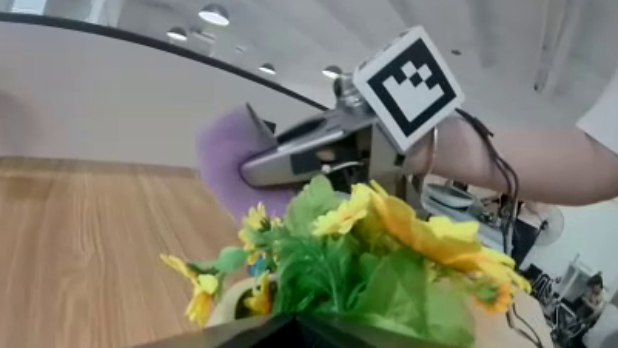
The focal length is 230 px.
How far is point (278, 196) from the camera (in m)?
0.22
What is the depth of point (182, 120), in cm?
45.8
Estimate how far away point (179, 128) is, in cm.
46.2
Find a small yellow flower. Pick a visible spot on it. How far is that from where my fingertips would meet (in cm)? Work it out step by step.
Where the fingertips would meet: at (305, 306), depth: about 11.0 cm
Small yellow flower: at (353, 210), depth: about 12.3 cm
Ahead = object depth - fingertip depth = 12.3 - 11.0 = 1.3 cm
Right of the fingertips: about 2.7 cm
Down from the fingertips: about -4.8 cm
Straight-line distance = sqrt(ahead^2 + right^2 + down^2) = sqrt(1.3^2 + 2.7^2 + (-4.8)^2) = 5.7 cm
